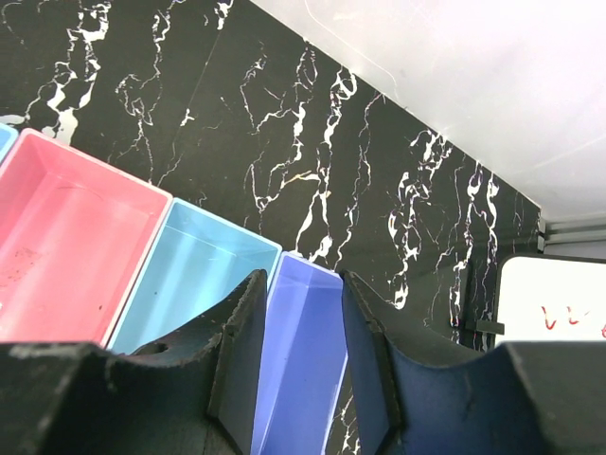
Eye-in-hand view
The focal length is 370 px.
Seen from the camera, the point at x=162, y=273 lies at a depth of 26.5 centimetres.
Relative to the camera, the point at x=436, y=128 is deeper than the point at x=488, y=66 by 10.7 centimetres.
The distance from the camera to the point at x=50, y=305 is 22.8 centimetres.
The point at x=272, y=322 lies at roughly 30.7 centimetres from the camera.
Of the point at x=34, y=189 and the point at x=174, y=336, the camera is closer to the point at x=174, y=336.
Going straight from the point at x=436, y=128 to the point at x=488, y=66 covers 11.1 centimetres.
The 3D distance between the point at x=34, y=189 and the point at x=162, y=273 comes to 9.4 centimetres.
